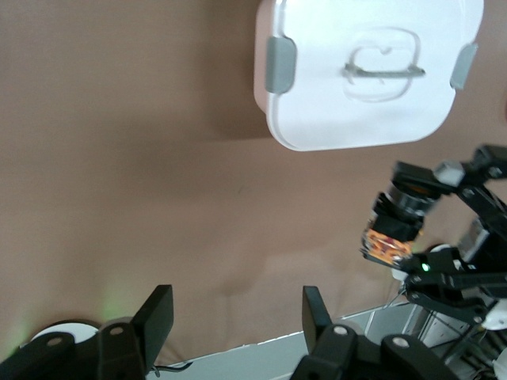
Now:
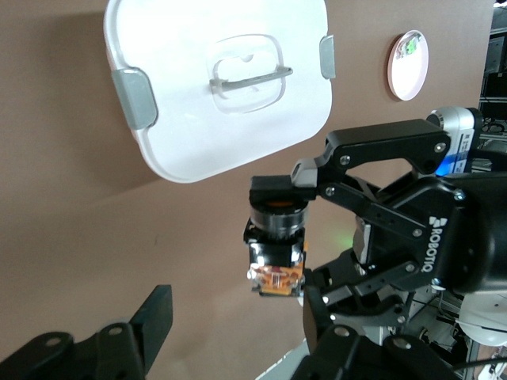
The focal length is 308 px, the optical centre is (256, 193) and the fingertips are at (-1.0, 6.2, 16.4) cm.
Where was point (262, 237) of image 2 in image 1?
[390, 211]
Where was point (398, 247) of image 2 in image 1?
[505, 257]
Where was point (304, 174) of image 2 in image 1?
[449, 172]
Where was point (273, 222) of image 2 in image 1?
[406, 201]
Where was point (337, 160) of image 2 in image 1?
[485, 169]
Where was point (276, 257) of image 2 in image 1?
[393, 231]
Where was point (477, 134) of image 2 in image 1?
out of view
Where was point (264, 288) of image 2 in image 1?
[371, 252]
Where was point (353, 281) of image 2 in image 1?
[450, 272]
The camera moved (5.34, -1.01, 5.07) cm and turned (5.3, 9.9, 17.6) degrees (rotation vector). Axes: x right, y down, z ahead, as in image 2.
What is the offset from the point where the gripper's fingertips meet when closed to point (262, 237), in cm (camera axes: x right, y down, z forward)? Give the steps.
Match in image 1: (390, 211)
Lens distortion: small
Corrected for the turn = (390, 211) rotated by (-5.3, -9.9, -17.6) degrees = (335, 206)
Disparity in x = 335 - 262 = 73 px
Pixels from centre = 335 - 256 = 79 px
Depth = (focal length * move right - pixels from centre * move ahead) / disparity = (308 * 5.34 - 79 * 5.07) / 73 = (1644.72 - 400.53) / 73 = 1244.19 / 73 = 17.0 cm
Right of the camera = (x - centre x) * depth / focal length = (262 - 256) * 17.0 / 308 = 0.3 cm
Down from the camera = (y - centre y) * depth / focal length = (237 - 193) * 17.0 / 308 = 2.4 cm
Offset = (right, down, depth) - fingertips = (0.3, 2.4, 17.0) - (-1.0, 6.2, 16.4) = (1.3, -3.8, 0.6) cm
If I closed now, would that point be between the fingertips? no
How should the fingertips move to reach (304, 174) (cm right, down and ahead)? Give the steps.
Match in image 1: (449, 172)
Lens distortion: small
Corrected for the turn = (449, 172) rotated by (-5.3, -9.9, -17.6) degrees = (371, 156)
Disparity in x = 371 - 304 = 67 px
Pixels from centre = 371 - 256 = 115 px
Depth = (focal length * move right - pixels from centre * move ahead) / disparity = (308 * 5.34 - 115 * 5.07) / 67 = (1644.72 - 583.05) / 67 = 1061.67 / 67 = 15.8 cm
Right of the camera = (x - centre x) * depth / focal length = (304 - 256) * 15.8 / 308 = 2.5 cm
Down from the camera = (y - centre y) * depth / focal length = (174 - 193) * 15.8 / 308 = -1.0 cm
Offset = (right, down, depth) - fingertips = (2.5, -1.0, 15.8) - (-1.0, 6.2, 16.4) = (3.5, -7.2, -0.6) cm
If I closed now, would that point be between the fingertips? no
